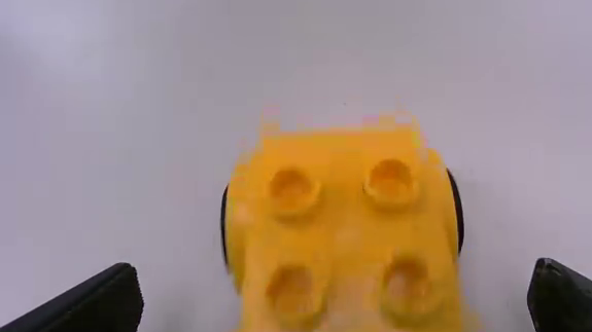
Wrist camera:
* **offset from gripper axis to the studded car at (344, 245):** Right: 0.2 cm, then up: 2.5 cm.
